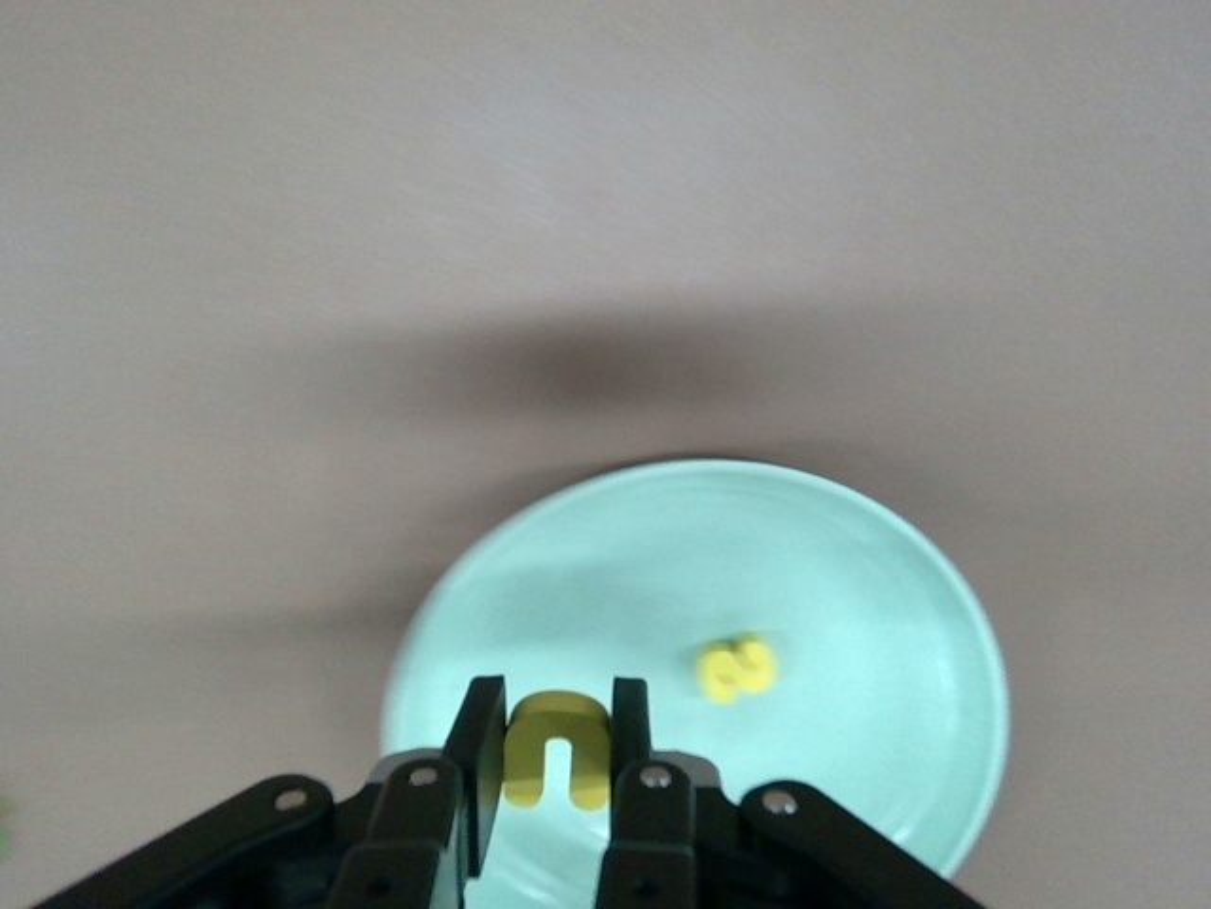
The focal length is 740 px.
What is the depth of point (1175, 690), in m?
0.259
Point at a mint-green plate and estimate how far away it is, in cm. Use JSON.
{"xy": [636, 567], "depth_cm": 24.1}
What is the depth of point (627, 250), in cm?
22.1
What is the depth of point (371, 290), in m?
0.223
